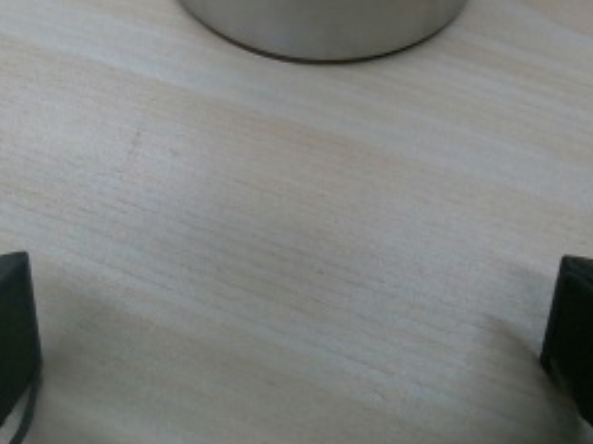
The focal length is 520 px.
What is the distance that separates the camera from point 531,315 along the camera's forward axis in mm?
108

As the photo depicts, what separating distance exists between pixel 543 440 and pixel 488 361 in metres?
0.016

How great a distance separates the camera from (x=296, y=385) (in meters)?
0.097

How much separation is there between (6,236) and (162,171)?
36 mm

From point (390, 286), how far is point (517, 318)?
25 millimetres

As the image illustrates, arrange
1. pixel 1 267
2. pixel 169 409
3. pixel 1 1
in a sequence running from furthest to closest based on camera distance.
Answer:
pixel 1 1
pixel 169 409
pixel 1 267

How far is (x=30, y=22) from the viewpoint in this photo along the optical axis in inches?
5.30

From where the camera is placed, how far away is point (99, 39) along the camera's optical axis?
0.134 metres

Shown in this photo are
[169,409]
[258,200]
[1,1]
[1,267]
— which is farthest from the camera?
[1,1]

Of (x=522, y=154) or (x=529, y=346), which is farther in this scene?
(x=522, y=154)

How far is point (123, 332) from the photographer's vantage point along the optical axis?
9.8 cm

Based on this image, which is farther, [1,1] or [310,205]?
[1,1]

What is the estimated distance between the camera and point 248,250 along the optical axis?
0.358ft

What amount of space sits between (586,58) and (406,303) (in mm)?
86

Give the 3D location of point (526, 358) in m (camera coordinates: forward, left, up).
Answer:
(0.104, -0.044, -0.026)

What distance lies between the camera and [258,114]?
0.126 m

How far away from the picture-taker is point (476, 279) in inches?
4.37

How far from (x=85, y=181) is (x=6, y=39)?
5.2 cm

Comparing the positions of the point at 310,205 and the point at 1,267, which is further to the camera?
the point at 310,205

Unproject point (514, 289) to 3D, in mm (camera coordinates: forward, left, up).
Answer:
(111, -44, -14)

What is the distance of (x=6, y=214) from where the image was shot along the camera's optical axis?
0.108m

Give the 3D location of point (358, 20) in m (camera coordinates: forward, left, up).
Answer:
(0.123, -0.014, 0.046)

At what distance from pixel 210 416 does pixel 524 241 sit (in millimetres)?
75
